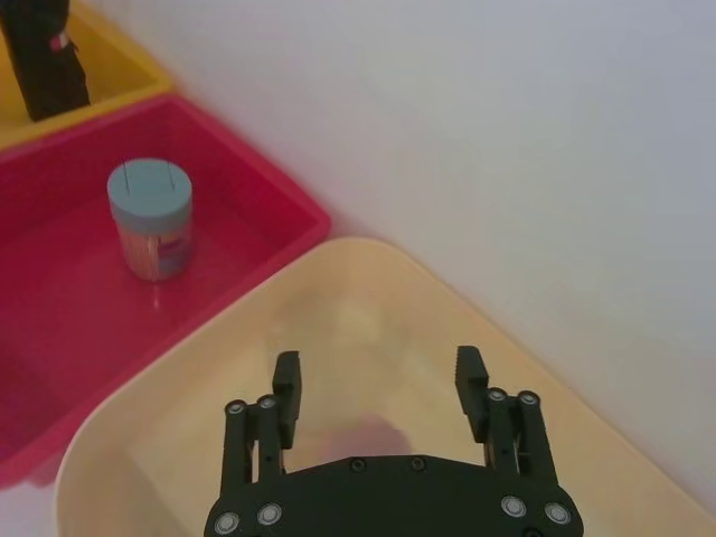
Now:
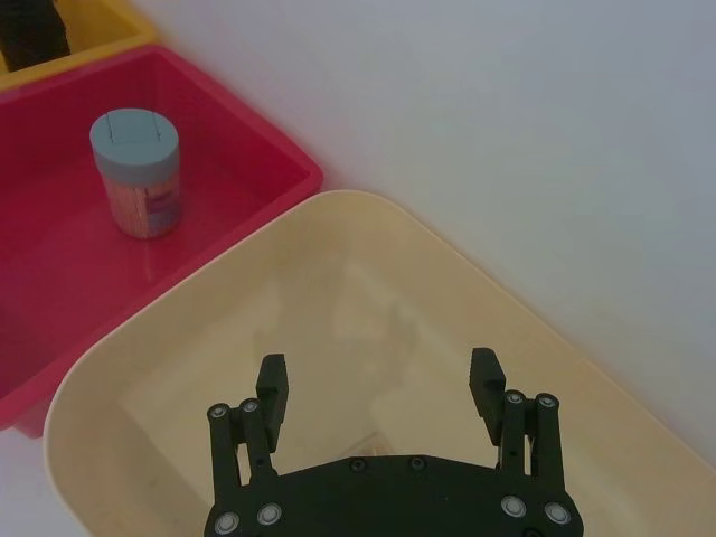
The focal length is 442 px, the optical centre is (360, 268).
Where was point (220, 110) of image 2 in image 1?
[232, 158]
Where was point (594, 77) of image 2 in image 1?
[594, 141]
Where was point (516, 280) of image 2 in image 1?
[520, 326]
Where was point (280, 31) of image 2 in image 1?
[291, 85]
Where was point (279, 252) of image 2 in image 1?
[287, 297]
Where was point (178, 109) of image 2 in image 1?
[191, 155]
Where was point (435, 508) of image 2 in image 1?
on the gripper
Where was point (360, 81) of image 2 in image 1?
[368, 133]
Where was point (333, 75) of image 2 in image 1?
[342, 127]
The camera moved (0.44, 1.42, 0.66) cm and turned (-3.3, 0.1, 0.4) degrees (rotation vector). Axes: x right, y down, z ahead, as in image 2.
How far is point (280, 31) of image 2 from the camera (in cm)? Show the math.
Same point in image 1: (291, 85)
Lens distortion: small
Without the rotation = (291, 85) rotated by (3.3, -0.1, -0.4) degrees = (287, 55)
Shift in y = 55 − 31 = 24 px
Pixels from centre = 55 − 268 = -213 px
Depth = (focal length × move down − pixels from centre × move ahead) ÷ shift = (442 × 1.42 − (-213) × 0.66) ÷ 24 = (627.64 − (-140.58)) ÷ 24 = 768.22 ÷ 24 = 32.0 cm
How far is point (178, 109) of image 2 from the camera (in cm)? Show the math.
Same point in image 1: (191, 155)
Lens distortion: small
Without the rotation = (191, 155) rotated by (3.3, -0.1, -0.4) degrees = (186, 129)
Shift in y = 129 − 109 = 20 px
Pixels from centre = 129 − 268 = -139 px
Depth = (focal length × move down − pixels from centre × move ahead) ÷ shift = (442 × 1.42 − (-139) × 0.66) ÷ 20 = (627.64 − (-91.74)) ÷ 20 = 719.38 ÷ 20 = 36.0 cm
